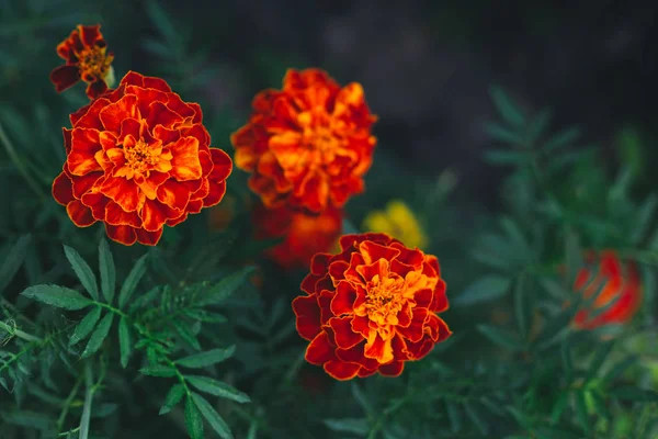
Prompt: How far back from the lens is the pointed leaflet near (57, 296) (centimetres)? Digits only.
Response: 27.3

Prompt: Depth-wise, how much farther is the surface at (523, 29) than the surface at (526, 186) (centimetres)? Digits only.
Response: 13.1

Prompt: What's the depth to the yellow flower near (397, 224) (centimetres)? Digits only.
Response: 43.2

